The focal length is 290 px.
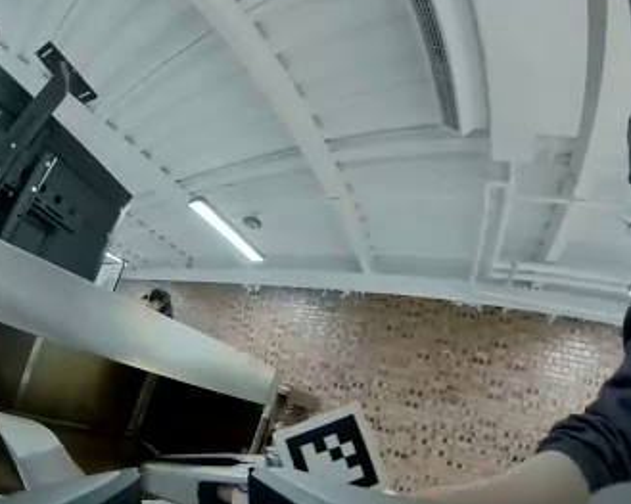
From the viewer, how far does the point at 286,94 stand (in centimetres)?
190.3

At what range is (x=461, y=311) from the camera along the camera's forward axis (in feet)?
10.519

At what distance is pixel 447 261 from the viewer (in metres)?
3.493

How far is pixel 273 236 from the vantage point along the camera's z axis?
12.700 feet

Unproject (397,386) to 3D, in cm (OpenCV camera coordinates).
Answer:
(93.0, 133.0, 294.9)

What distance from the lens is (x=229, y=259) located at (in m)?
4.673

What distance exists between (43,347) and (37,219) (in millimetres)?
466

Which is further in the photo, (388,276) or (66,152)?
(388,276)

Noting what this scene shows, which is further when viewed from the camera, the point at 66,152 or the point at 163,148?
the point at 163,148

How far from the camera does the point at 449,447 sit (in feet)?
8.212

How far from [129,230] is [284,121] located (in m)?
3.593

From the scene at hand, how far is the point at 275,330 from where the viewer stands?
3731 mm

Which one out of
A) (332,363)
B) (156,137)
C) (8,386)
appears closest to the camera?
(8,386)

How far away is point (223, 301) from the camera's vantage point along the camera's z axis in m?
4.260

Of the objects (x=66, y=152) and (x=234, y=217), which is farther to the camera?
(x=234, y=217)

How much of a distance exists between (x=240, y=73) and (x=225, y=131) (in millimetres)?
590

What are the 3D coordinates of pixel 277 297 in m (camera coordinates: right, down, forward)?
(-0.506, 0.621, 3.998)

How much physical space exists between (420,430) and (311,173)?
8.679ft

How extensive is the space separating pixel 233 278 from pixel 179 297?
1.149 meters

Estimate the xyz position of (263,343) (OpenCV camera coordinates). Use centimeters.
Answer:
(-63.5, 119.3, 366.4)

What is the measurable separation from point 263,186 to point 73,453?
2900 millimetres

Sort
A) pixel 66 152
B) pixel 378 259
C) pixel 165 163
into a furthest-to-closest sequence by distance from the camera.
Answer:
pixel 378 259, pixel 165 163, pixel 66 152

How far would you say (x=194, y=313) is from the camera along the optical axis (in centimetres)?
431.8
